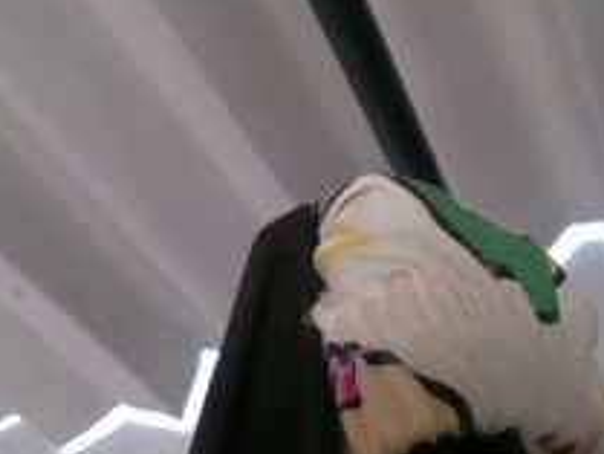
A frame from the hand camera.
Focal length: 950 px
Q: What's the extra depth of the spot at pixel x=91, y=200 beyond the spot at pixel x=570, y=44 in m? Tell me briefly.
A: The spot at pixel x=91, y=200 sits 0.20 meters further back.
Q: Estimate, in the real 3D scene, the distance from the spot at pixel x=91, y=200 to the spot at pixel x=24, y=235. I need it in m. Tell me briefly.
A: Roughly 0.12 meters.
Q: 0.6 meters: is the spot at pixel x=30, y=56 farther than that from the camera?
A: yes
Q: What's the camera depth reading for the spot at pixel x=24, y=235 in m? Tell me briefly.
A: It's about 1.39 meters away.
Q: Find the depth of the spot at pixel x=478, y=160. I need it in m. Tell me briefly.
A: Somewhere near 1.32 meters.
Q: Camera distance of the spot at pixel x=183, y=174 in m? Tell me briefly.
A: The spot at pixel x=183, y=174 sits about 1.35 meters away.
